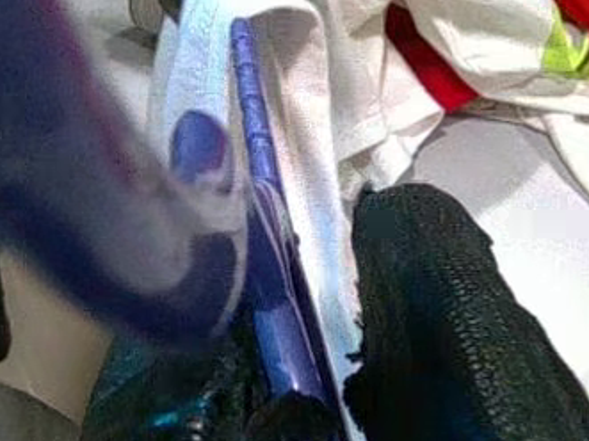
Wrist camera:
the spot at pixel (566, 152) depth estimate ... 40.6 cm
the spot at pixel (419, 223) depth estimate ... 8.0 cm
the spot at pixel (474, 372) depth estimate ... 6.4 cm
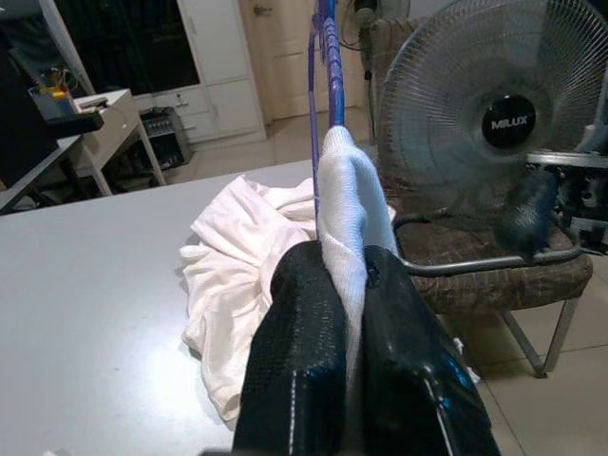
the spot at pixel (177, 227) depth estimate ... 63.4 cm
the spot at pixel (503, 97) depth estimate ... 71.2 cm
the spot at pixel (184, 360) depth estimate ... 40.8 cm
